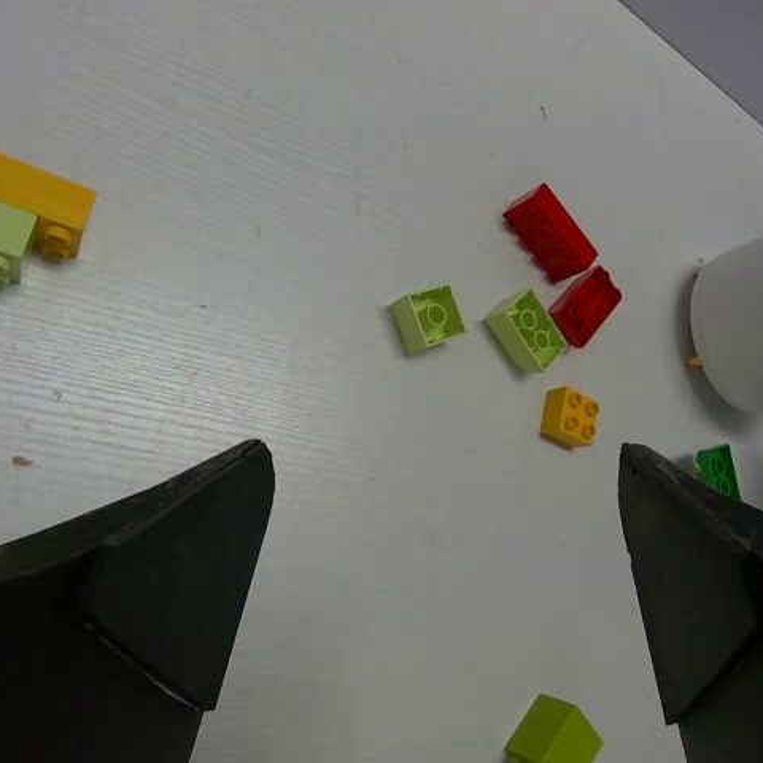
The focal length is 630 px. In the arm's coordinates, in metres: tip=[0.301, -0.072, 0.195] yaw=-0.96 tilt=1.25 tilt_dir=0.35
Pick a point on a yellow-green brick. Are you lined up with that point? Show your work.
Yellow-green brick: at (2, 229)
Where the gripper would land, going straight down: (216, 507)
Gap right in the picture ≈ -0.100 m
Gap up in the picture ≈ 0.097 m
Picture right, in the arm's axes = (cos(yaw), sin(yaw)) = (cos(-0.96), sin(-0.96)) = (0.574, -0.819)
Picture up, in the arm's axes = (-sin(yaw), cos(yaw)) = (0.819, 0.574)
Move = gap right × picture right + gap up × picture up = -0.100 × (0.574, -0.819) + 0.097 × (0.819, 0.574) = (0.022, 0.138) m
Goal = tip + move = (0.301, -0.072) + (0.022, 0.138) = (0.323, 0.066) m
Distance to move = √(0.022² + 0.138²) = 0.140 m
Lined up (within 0.02 m)? 0.140 ≥ 0.02, so no
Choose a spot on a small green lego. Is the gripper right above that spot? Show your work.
Small green lego: at (525, 326)
Where the gripper would land, going straight down: (216, 507)
Gap right in the picture ≈ 0.172 m
Gap up in the picture ≈ 0.121 m
Picture right, in the arm's axes = (cos(yaw), sin(yaw)) = (cos(-0.96), sin(-0.96)) = (0.574, -0.819)
Picture up, in the arm's axes = (-sin(yaw), cos(yaw)) = (0.819, 0.574)
Move = gap right × picture right + gap up × picture up = 0.172 × (0.574, -0.819) + 0.121 × (0.819, 0.574) = (0.198, -0.071) m
Goal = tip + move = (0.301, -0.072) + (0.198, -0.071) = (0.499, -0.143) m
Distance to move = √(0.198² + (-0.071)²) = 0.210 m
Lined up (within 0.02 m)? 0.210 ≥ 0.02, so no
